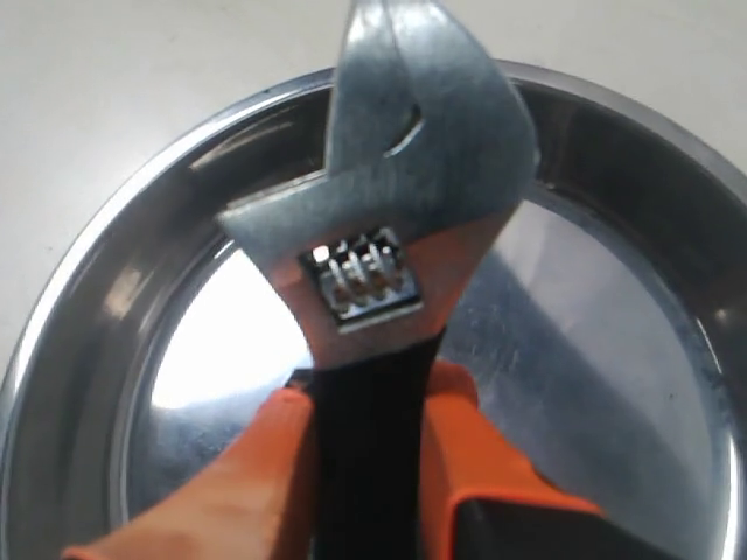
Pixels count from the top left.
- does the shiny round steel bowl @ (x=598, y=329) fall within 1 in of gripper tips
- no
